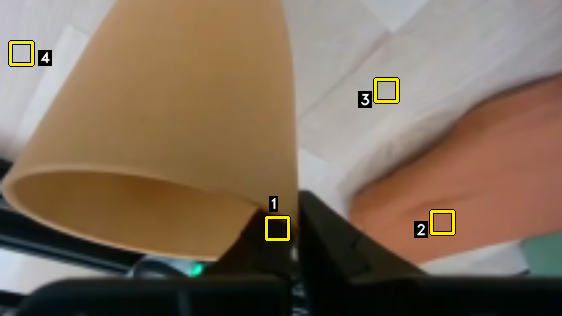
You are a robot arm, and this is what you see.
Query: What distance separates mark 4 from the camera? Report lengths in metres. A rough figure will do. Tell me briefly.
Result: Estimated at 0.16 m.
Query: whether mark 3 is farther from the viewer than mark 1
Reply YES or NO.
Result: YES
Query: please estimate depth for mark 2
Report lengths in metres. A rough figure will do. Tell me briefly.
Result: Maybe 0.34 m.
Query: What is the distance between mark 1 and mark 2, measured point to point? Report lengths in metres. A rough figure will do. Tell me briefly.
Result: They're about 0.31 m apart.
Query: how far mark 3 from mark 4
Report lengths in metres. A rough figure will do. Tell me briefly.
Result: Close to 0.21 m.
